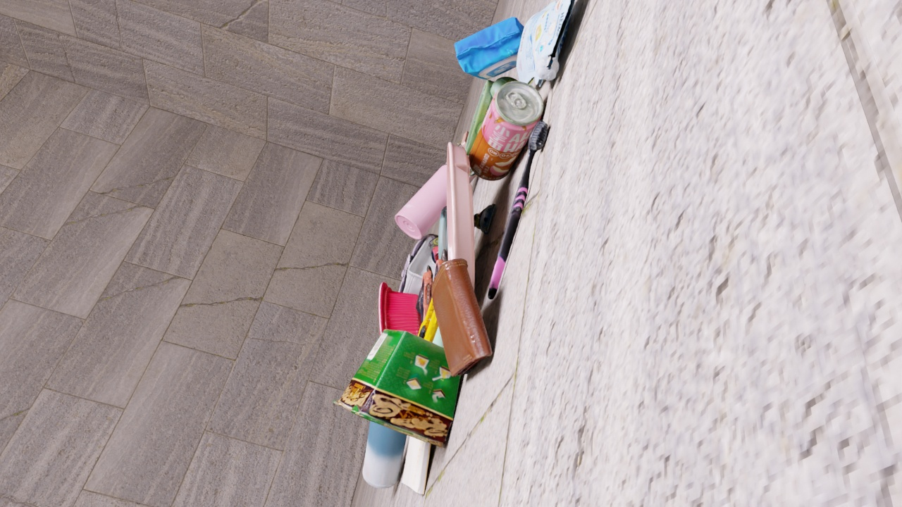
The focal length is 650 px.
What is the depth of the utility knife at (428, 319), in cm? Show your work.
Edges: (432, 301), (418, 335)
True size parallel to the image plane ≈ 4.5 cm
Size in the image = √((432 − 418)² + (335 − 301)²) = 37 px
Depth = focal length × true size ÷ size in the image = 650 × 4.5 ÷ 37 = 79.1 cm
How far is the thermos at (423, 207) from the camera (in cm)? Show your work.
Edges: (446, 170), (396, 224)
True size parallel to the image plane ≈ 14.2 cm
Size in the image = √((446 − 396)² + (224 − 170)²) = 74 px
Depth = focal length × true size ÷ size in the image = 650 × 14.2 ÷ 74 = 124.7 cm
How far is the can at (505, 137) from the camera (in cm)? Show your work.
Edges: (526, 83), (485, 179)
True size parallel to the image plane ≈ 12.5 cm
Size in the image = √((526 − 485)² + (179 − 83)²) = 104 px
Depth = focal length × true size ÷ size in the image = 650 × 12.5 ÷ 104 = 78.1 cm
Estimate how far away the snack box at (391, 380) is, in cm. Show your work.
Edges: (337, 400), (447, 442)
True size parallel to the image plane ≈ 13.4 cm
Size in the image = √((447 − 337)² + (442 − 400)²) = 118 px
Depth = focal length × true size ÷ size in the image = 650 × 13.4 ÷ 118 = 73.8 cm
